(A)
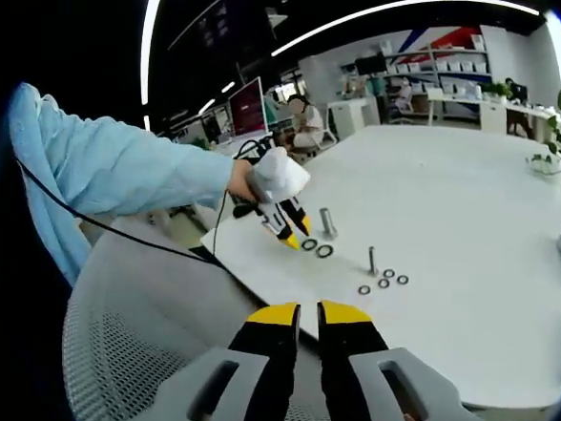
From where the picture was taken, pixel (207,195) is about 32.0 cm away.
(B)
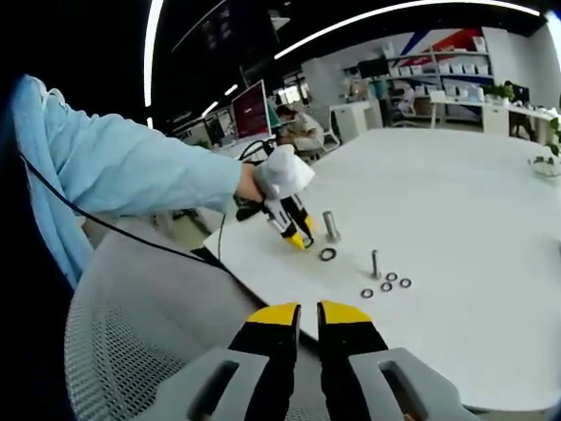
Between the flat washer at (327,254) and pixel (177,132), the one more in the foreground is the flat washer at (327,254).
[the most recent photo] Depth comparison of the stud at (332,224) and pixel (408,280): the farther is the stud at (332,224).
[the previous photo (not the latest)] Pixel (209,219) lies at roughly 244.9 cm from the camera.
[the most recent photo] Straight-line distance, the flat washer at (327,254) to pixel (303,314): 13.8 cm.
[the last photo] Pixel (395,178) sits 54.0 cm from the camera.
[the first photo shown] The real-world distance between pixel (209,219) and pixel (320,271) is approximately 231.2 cm.
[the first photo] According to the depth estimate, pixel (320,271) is 34.9 cm from the camera.
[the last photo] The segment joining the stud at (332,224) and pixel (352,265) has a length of 9.3 cm.
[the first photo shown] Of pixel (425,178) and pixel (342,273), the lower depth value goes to pixel (342,273).
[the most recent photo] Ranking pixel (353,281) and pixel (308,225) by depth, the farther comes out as pixel (308,225).
